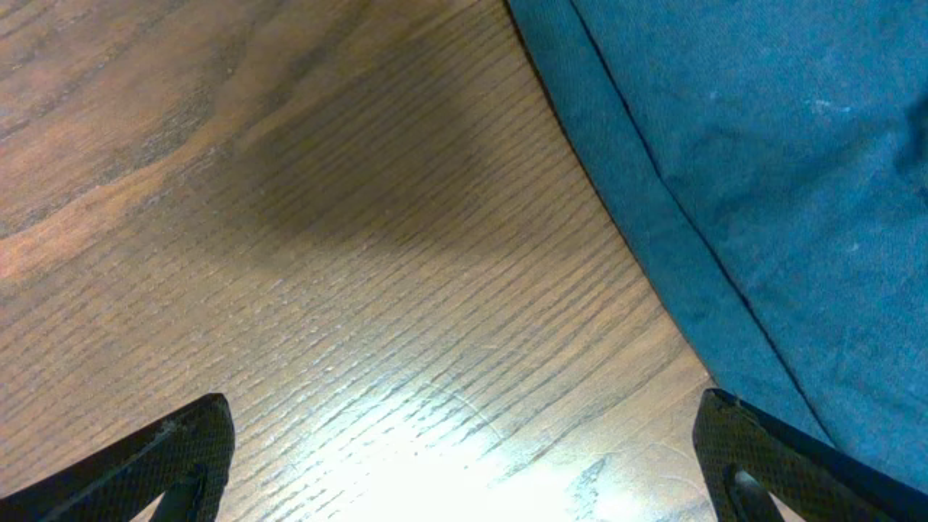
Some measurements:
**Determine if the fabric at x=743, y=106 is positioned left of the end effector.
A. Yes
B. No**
B

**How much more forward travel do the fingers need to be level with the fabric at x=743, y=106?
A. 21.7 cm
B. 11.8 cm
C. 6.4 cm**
B

